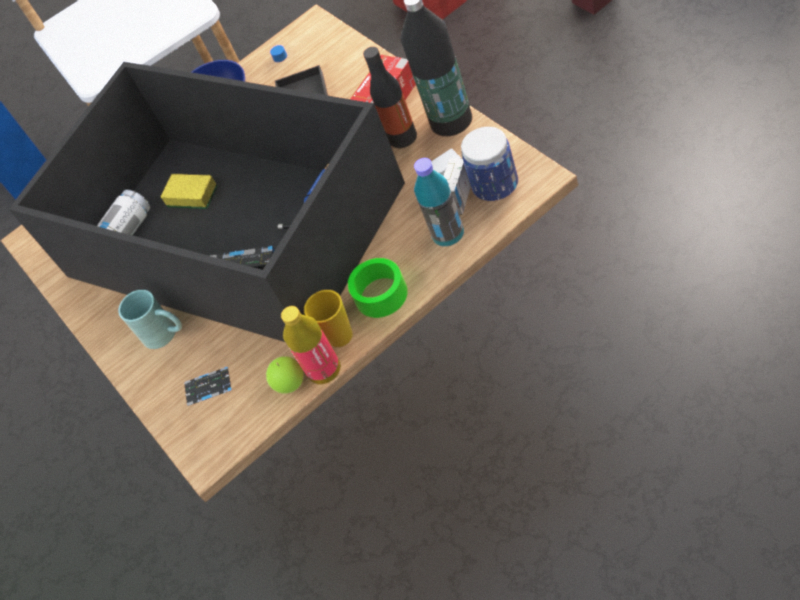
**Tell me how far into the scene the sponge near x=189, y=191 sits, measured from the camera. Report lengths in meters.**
I'd say 2.18 m.

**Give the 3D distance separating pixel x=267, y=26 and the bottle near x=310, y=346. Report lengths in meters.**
The distance is about 2.03 m.

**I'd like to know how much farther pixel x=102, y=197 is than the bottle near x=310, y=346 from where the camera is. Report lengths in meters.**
Pixel x=102, y=197 is 0.43 m farther back.

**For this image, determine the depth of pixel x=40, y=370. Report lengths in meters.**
2.91 m from the camera.

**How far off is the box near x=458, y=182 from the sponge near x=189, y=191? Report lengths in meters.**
It comes to 0.58 m.

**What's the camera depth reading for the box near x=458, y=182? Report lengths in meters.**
It's roughly 1.96 m from the lens.

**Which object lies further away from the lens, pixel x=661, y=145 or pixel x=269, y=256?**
Pixel x=661, y=145, it's more distant.

